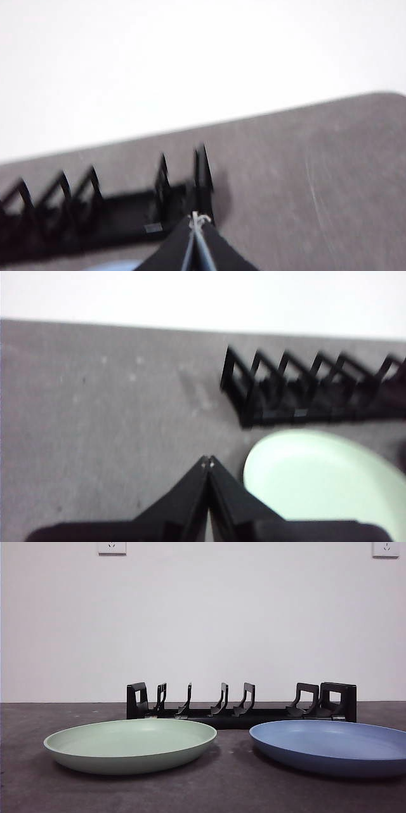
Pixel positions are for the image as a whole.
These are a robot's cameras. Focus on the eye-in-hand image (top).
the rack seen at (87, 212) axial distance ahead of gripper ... 11.8 inches
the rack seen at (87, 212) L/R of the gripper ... Left
